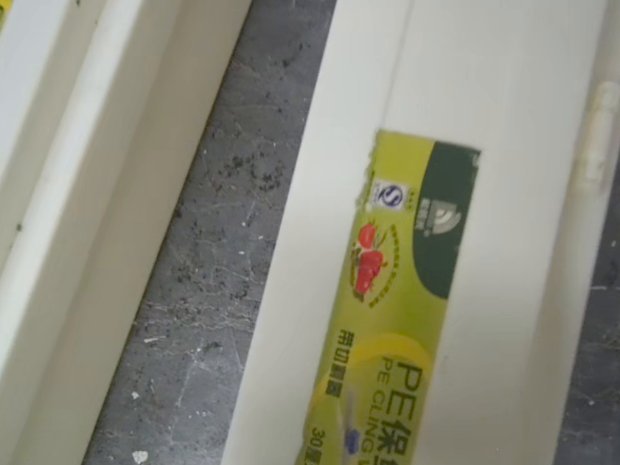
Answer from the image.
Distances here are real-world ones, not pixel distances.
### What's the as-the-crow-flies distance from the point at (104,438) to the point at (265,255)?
approximately 0.115 metres

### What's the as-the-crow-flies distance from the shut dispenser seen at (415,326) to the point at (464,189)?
approximately 0.040 metres

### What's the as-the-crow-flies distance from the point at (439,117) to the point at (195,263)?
approximately 0.144 metres

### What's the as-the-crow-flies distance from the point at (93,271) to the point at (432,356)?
approximately 0.138 metres

